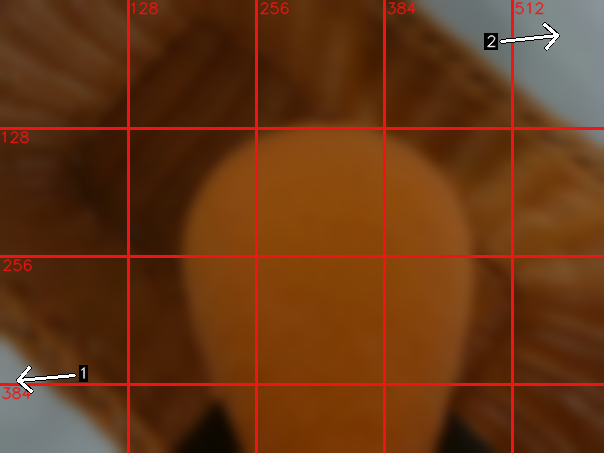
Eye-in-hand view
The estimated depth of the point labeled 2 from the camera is 29 cm.
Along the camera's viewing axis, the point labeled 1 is 30 cm out.
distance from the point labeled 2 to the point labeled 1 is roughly 32 cm
